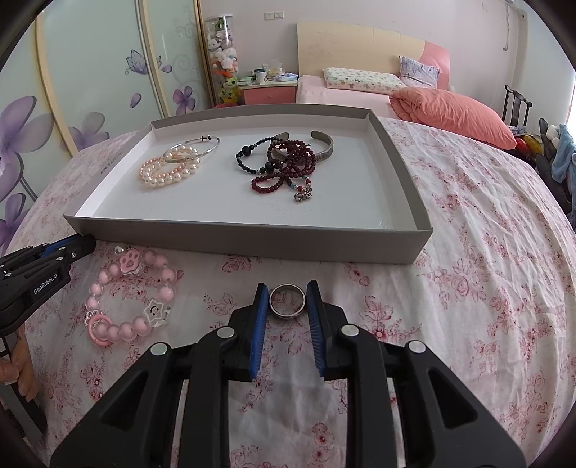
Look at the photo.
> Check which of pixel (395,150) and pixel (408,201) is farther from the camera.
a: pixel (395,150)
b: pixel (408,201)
a
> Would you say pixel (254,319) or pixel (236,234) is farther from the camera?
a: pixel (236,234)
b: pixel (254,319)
a
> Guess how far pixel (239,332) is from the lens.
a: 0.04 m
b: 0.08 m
b
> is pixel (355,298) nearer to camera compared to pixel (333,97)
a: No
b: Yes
b
